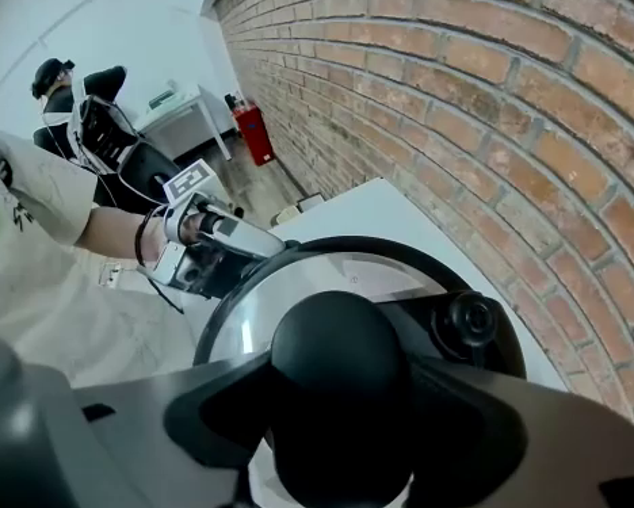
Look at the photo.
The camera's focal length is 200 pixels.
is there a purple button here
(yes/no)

no

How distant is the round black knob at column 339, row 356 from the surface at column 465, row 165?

361 mm or so.

